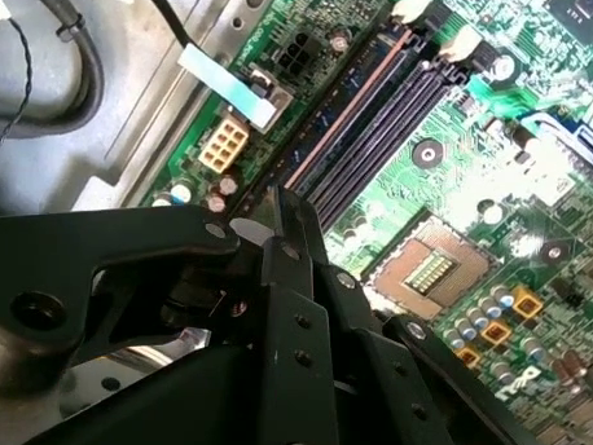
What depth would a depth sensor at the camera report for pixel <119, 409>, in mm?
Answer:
About 65 millimetres from the camera.
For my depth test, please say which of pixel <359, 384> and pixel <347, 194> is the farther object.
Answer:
Pixel <347, 194> sits farther back.
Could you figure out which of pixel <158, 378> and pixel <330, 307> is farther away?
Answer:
Pixel <330, 307>.
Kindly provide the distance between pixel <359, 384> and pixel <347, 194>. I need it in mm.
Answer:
That's roughly 118 millimetres.
